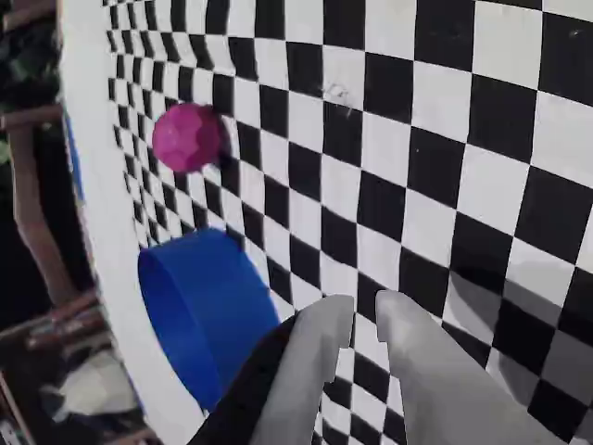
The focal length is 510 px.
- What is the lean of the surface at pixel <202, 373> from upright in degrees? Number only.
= 1
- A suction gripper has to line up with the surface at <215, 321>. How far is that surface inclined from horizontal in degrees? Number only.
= 89
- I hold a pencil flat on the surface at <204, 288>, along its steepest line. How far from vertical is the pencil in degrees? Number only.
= 1
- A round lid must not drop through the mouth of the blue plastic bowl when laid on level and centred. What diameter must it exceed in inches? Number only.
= 4
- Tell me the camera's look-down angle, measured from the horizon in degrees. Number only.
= 33
